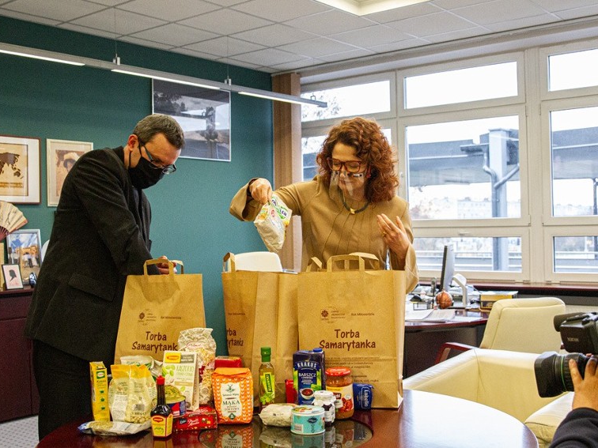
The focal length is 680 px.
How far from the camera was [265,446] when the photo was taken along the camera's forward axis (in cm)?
149

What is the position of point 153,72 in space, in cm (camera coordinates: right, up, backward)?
(-110, 115, -513)

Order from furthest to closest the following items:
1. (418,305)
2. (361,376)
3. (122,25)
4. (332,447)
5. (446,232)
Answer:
(446,232) > (122,25) > (418,305) > (361,376) > (332,447)

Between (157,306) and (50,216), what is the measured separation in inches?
155

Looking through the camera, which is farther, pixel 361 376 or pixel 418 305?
pixel 418 305

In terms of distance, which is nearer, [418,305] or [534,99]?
[418,305]

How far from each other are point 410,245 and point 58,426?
116 centimetres

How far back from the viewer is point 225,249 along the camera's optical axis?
22.6 ft

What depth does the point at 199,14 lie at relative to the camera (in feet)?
17.0

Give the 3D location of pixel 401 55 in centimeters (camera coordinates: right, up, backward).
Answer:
(98, 161, -644)

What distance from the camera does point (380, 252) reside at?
219cm

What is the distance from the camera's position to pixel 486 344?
3450 mm

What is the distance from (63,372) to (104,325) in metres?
0.18

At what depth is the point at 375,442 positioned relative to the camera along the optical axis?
1488mm

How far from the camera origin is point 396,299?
67.1 inches

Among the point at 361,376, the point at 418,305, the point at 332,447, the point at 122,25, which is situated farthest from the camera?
the point at 122,25

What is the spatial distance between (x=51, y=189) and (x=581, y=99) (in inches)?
176

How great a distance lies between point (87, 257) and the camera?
79.3 inches

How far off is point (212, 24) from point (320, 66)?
5.78 feet

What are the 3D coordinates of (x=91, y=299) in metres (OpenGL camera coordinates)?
(-0.61, -0.22, -1.99)

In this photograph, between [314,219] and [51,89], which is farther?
[51,89]

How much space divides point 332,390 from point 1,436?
347 cm

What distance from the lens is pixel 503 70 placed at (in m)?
6.19
